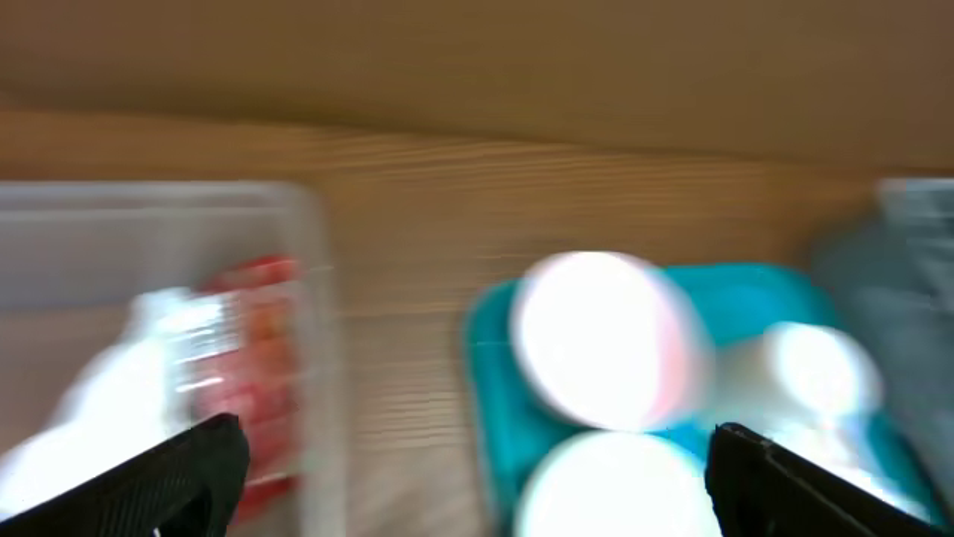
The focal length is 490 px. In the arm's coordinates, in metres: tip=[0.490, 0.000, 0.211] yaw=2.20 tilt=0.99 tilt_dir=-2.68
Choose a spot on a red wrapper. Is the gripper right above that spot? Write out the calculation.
Red wrapper: pixel (267, 358)
Where the gripper would land: (381, 508)
Offset right in the image ≈ -0.073 m
Offset up in the image ≈ 0.072 m
Image right, in the arm's axes = (cos(yaw), sin(yaw)) = (cos(2.20), sin(2.20)) = (-0.589, 0.808)
Image up, in the arm's axes = (-sin(yaw), cos(yaw)) = (-0.808, -0.589)
Move = offset right × image right + offset up × image up = -0.073 × (-0.589, 0.808) + 0.072 × (-0.808, -0.589) = (-0.015, -0.101) m
New position = tip + move = (0.490, 0.000) + (-0.015, -0.101) = (0.475, -0.101) m
Length of the move = √((-0.015)² + (-0.101)²) = 0.102 m
Lined up (within 0.02 m)? 0.102 ≥ 0.02, so no
